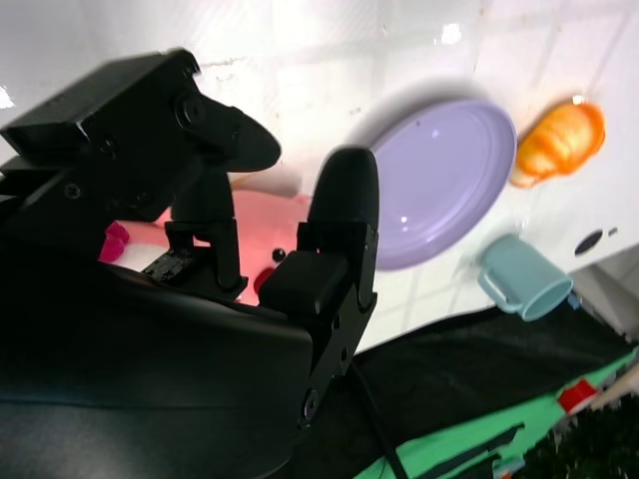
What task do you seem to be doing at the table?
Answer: Possibly picking up the pink object
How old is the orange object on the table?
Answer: Can't tell from a photo
What's the camera depth reading for the plate seen at <439, 180>?
Answer: 40.8 centimeters
The point at <486, 68> vs the point at <334, 166>: how much deeper into the scene is the first?
Answer: 21.0 centimeters
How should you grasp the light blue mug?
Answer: Gently, by its handle or rim
